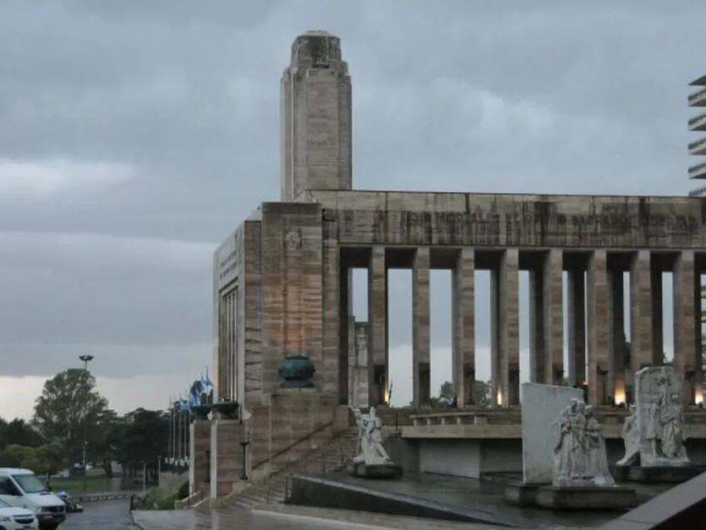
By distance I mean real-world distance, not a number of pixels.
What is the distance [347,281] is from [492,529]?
46.8m

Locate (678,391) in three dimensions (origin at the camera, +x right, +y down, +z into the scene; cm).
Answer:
(740, 287, 3400)

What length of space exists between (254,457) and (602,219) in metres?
18.9

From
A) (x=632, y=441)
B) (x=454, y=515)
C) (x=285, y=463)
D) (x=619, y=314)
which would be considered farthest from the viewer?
(x=619, y=314)

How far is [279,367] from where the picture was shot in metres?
60.4

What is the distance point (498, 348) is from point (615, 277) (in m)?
7.32

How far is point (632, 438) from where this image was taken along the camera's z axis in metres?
34.4

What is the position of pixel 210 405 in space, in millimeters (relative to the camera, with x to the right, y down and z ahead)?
(-5831, 5746, 61049)

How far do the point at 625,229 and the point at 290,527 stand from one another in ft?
111

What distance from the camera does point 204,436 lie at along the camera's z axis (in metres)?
63.2

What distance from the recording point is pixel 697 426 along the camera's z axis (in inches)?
1617

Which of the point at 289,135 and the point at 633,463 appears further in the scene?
the point at 289,135

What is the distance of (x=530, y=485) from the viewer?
29.5 metres

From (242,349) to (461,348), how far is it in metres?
9.27

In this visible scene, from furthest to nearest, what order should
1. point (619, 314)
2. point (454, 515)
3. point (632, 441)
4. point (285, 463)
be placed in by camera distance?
point (619, 314) > point (285, 463) > point (632, 441) > point (454, 515)

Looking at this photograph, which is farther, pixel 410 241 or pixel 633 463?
pixel 410 241

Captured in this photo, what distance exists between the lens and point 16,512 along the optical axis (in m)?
33.9

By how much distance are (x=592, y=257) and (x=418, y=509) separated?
3527 centimetres

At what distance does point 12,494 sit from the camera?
126 ft

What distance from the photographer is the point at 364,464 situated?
41.2 metres

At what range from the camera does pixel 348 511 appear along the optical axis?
3425 centimetres

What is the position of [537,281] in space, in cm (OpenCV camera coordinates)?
(841, 74, 6807)
